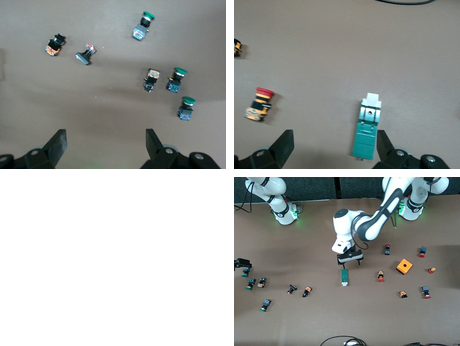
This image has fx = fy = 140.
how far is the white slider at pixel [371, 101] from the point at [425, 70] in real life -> 18.2 centimetres
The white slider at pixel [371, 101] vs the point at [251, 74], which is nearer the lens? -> The white slider at pixel [371, 101]
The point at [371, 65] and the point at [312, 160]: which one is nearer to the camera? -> The point at [312, 160]
